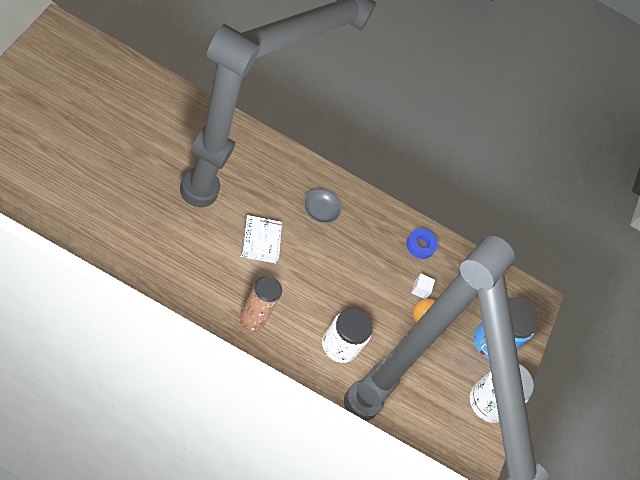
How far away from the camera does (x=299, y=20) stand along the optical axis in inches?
65.66

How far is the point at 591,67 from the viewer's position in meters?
3.791

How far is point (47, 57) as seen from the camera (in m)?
2.076

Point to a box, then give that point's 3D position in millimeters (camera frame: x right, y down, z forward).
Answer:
(261, 239), at (-117, -1, 1970)

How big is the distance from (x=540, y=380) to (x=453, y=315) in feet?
5.294

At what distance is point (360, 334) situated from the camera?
6.053 ft

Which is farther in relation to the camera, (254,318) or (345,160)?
(345,160)

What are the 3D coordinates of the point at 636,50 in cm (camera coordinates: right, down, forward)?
(125.9, -75.4, 391.6)

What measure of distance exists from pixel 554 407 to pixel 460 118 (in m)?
1.073

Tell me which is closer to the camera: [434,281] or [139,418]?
[139,418]

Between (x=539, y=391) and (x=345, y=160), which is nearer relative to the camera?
(x=539, y=391)

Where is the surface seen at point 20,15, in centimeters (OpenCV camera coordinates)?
(-78.2, -58.6, 257.1)

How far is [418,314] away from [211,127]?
0.566 meters

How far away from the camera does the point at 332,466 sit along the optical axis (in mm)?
1608

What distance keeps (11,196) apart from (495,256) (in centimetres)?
98.6

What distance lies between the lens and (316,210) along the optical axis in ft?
6.798

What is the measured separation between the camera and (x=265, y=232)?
198.1 cm

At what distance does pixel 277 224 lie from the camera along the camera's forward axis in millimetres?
1998
